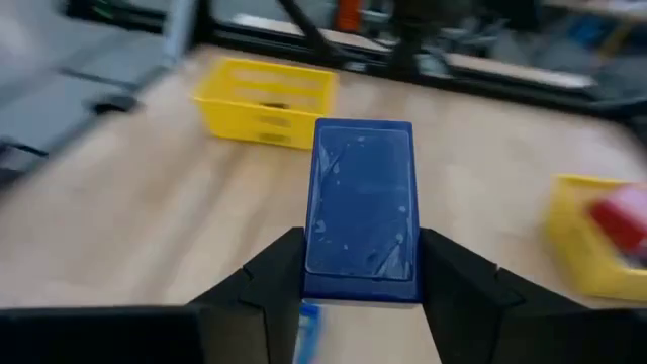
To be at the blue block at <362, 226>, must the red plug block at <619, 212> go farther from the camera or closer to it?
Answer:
closer
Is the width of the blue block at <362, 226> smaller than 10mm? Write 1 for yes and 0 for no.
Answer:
0
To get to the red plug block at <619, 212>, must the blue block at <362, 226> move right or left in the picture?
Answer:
right
